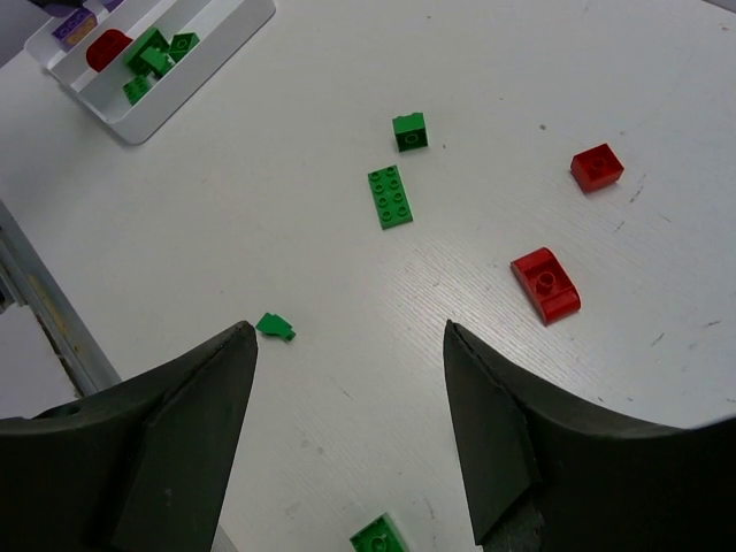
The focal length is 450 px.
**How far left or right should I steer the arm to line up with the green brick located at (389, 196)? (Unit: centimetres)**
2.5 centimeters right

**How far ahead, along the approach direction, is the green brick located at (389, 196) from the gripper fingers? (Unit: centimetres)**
27.2 centimeters

